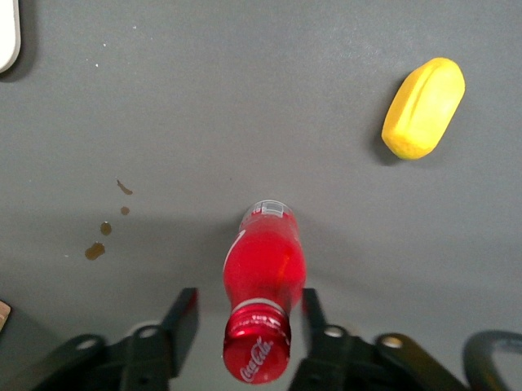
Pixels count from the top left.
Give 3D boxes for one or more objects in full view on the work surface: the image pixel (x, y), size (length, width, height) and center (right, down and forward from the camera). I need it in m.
- yellow plastic corn: [425, 104], [0.080, 0.039, 0.046], [0.129, -0.071, 0.259] m

